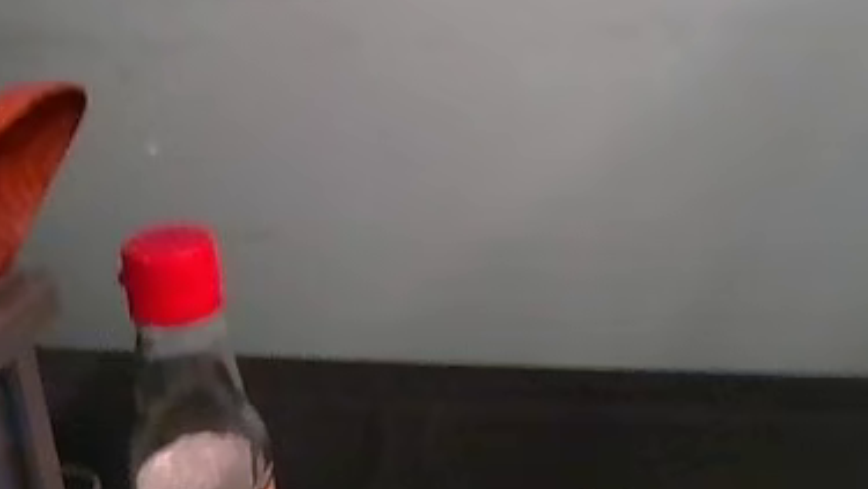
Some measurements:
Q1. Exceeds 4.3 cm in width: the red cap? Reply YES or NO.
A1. NO

